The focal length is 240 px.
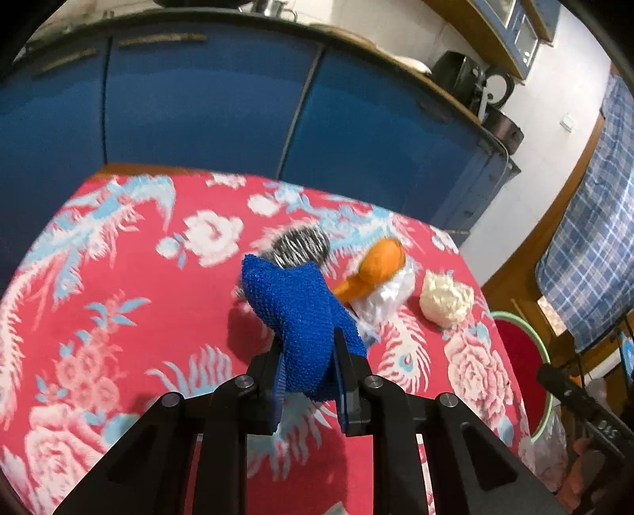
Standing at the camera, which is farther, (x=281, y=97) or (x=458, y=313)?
(x=281, y=97)

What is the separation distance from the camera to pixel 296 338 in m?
0.099

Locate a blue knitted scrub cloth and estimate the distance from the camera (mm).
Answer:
[295, 313], 106 mm

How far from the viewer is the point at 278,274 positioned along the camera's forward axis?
117 millimetres

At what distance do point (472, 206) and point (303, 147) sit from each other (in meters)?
0.981

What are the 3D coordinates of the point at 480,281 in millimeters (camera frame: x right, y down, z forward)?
(1020, 61, 1228)

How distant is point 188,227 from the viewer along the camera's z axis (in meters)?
0.209

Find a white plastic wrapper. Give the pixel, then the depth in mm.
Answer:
[386, 297], 183 mm

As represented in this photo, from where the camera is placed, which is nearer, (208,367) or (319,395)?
(319,395)

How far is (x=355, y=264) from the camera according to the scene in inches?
9.69

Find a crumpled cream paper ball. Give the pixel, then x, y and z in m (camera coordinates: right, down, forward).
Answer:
[446, 299], at (0.119, 0.025, 0.192)

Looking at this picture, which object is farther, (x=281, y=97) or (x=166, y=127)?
(x=281, y=97)

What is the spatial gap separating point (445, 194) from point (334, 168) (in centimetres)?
55.0

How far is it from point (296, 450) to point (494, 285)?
4.836 feet

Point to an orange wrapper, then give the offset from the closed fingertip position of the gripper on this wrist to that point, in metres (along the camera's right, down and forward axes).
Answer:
(377, 266), offset (0.043, -0.038, 0.025)

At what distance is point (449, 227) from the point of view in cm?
106.3

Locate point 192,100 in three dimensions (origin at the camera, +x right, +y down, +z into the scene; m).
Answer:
(-0.207, -0.296, 0.310)

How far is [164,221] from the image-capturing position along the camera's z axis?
8.05 inches

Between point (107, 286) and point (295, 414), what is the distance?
0.557 ft

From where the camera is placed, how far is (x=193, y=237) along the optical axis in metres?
0.203

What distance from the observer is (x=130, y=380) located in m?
0.111

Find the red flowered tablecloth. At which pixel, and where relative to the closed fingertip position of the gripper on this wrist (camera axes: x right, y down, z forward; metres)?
(139, 277), offset (-0.137, -0.029, 0.029)
